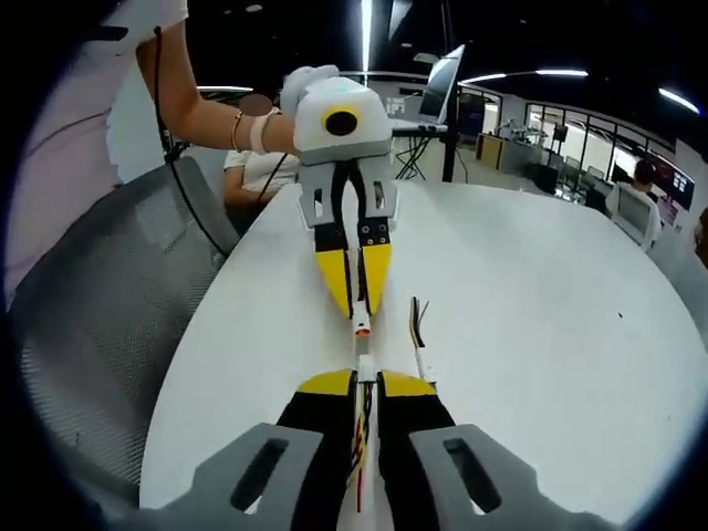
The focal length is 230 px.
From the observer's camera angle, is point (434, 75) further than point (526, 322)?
Yes

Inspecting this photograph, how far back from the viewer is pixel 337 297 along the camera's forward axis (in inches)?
6.34

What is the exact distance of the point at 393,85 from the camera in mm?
4494

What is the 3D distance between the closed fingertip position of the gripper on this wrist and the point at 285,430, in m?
0.080

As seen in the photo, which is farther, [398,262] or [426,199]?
[426,199]

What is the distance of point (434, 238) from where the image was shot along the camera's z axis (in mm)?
340

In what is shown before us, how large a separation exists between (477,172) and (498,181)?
21.09 inches

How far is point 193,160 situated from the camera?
262 mm

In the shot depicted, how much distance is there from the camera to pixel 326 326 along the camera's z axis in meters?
0.215

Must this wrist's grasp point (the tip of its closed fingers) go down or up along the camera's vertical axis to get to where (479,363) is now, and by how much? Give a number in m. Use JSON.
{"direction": "down", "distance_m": 0.026}

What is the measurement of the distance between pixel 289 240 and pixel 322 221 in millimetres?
183

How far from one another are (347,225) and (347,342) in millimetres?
222

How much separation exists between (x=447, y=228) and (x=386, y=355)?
259 millimetres

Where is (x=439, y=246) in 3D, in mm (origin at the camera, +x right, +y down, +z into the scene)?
(112, -35, 323)

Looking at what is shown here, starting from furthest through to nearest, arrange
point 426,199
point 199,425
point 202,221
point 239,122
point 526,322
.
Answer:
point 426,199, point 202,221, point 239,122, point 526,322, point 199,425

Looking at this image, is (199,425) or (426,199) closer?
(199,425)

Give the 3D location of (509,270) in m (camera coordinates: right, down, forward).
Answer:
(0.204, 0.000, 0.278)

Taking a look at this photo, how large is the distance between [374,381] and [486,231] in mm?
342

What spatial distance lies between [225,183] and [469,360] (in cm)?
97.6

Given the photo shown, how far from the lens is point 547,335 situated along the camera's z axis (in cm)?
18.8

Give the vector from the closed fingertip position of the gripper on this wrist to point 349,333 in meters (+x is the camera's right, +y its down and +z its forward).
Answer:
(-0.023, 0.002, 0.081)

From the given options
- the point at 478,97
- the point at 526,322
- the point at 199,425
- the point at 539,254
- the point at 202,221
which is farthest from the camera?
the point at 478,97

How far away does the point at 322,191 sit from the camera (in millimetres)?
183

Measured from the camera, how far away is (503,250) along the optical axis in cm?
31.7

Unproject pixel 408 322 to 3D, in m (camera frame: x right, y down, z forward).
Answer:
(0.045, 0.050, 0.218)

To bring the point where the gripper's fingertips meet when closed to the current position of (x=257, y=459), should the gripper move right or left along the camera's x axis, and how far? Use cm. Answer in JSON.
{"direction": "left", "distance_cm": 3.9}

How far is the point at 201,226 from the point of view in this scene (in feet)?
0.891
